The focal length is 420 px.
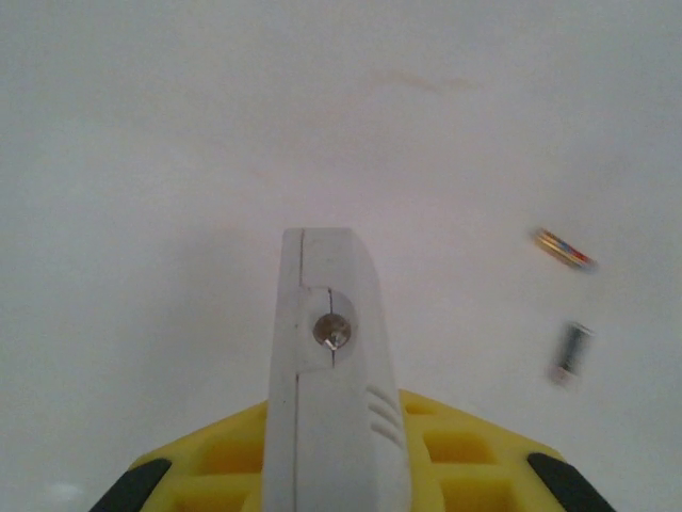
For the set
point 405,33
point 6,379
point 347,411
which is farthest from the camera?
point 405,33

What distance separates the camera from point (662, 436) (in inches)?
11.62

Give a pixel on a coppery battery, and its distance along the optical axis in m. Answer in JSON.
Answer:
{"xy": [565, 249], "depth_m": 0.267}

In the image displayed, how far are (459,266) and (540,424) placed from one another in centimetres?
11.8

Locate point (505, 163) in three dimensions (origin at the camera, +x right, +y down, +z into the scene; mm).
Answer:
(100, -56, 255)

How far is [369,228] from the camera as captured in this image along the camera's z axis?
230mm

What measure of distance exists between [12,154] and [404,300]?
0.657 ft

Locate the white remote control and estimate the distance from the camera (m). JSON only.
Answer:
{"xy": [328, 352], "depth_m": 0.064}

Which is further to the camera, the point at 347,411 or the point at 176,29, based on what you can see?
the point at 176,29

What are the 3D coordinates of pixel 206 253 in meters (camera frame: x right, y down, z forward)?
(-0.067, -0.001, 0.206)

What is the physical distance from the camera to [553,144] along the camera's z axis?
265 mm

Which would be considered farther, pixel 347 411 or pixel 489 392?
pixel 489 392

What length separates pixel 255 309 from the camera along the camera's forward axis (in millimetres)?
213

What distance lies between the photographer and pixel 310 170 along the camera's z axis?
0.723 feet

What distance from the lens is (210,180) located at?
0.676ft

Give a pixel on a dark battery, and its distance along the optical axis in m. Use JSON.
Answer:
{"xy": [572, 350], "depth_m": 0.271}

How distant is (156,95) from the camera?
198 mm

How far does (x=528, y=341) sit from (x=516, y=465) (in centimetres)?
22.2

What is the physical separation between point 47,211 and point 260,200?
9.5 cm

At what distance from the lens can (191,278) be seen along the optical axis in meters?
0.204
